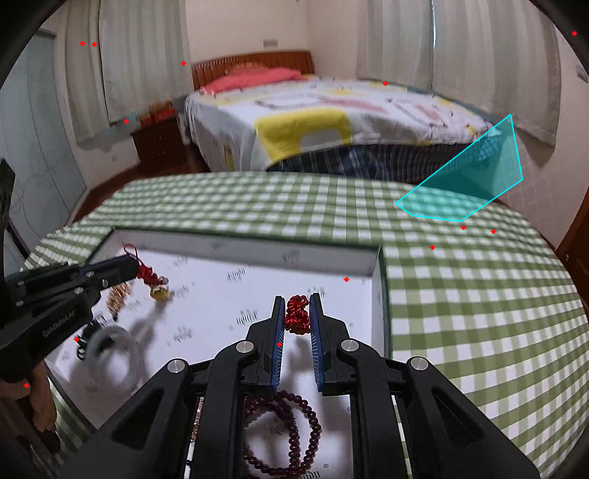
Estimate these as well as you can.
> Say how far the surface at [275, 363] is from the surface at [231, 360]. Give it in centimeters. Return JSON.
{"result_cm": 1.5}
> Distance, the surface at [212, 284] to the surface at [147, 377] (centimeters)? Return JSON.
{"result_cm": 10.9}
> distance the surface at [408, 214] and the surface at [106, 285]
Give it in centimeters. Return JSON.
{"result_cm": 34.7}
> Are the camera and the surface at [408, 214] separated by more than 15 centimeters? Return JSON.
{"result": true}
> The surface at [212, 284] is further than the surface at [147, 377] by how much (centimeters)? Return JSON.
{"result_cm": 7.0}
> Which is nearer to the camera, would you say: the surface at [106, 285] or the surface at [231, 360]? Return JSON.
{"result": "surface at [231, 360]"}
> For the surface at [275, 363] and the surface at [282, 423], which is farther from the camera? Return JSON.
{"result": "surface at [282, 423]"}
